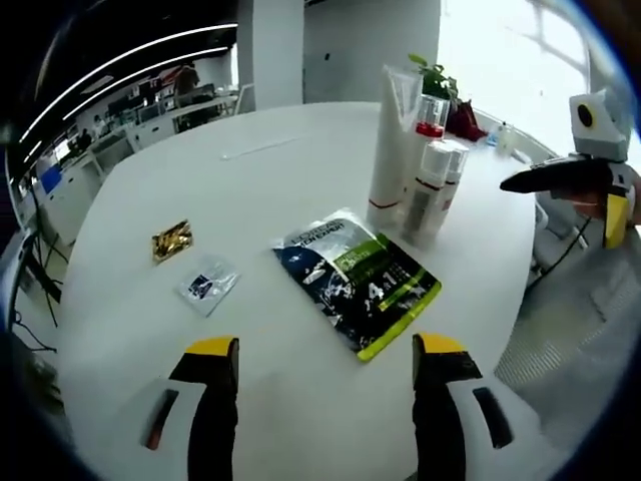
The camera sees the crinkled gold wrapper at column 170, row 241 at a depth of 23.5 centimetres.
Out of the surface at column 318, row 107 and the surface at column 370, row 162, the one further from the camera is the surface at column 318, row 107.
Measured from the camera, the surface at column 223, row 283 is 19.7 centimetres away.
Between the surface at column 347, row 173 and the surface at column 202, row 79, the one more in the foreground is the surface at column 347, row 173.
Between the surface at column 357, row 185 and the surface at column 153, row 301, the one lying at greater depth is the surface at column 357, row 185.
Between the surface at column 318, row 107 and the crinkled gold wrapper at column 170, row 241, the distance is 97.4 centimetres.
